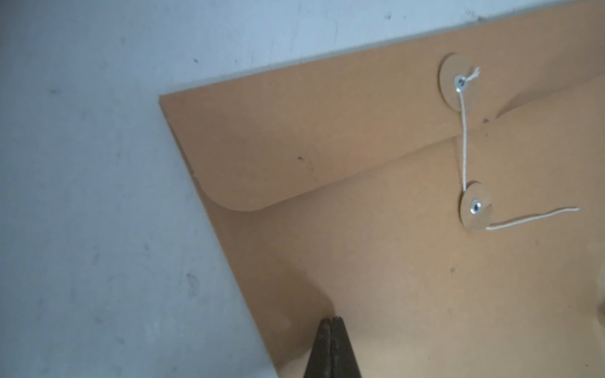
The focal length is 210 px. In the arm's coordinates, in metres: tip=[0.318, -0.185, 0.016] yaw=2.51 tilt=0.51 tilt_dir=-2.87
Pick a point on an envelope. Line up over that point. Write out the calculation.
Envelope: pixel (322, 150)
Going straight down, the gripper lands at: (315, 316)
Offset right in the picture ≈ 0.001 m
Offset up in the picture ≈ 0.070 m
Picture right, in the arm's axes = (cos(yaw), sin(yaw)) = (cos(2.51), sin(2.51)) = (-0.807, 0.590)
Picture up, in the arm's axes = (-sin(yaw), cos(yaw)) = (-0.590, -0.807)
Move = offset right · picture right + offset up · picture up = 0.001 · (-0.807, 0.590) + 0.070 · (-0.590, -0.807) = (-0.042, -0.056) m
Goal = tip + move = (0.318, -0.185) + (-0.042, -0.056) = (0.276, -0.241) m
Distance to move = √((-0.042)² + (-0.056)²) = 0.070 m
Lined up before the move (within 0.02 m)? 0.070 ≥ 0.02, so no
